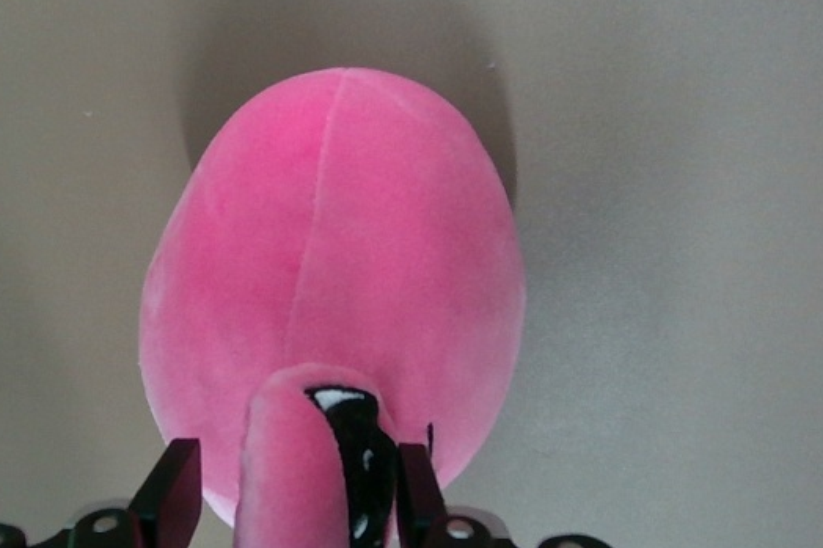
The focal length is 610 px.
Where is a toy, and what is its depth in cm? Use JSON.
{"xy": [335, 297], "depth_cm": 16.7}
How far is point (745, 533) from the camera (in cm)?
30.3
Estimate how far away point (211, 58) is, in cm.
26.7
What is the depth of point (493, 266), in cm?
20.2
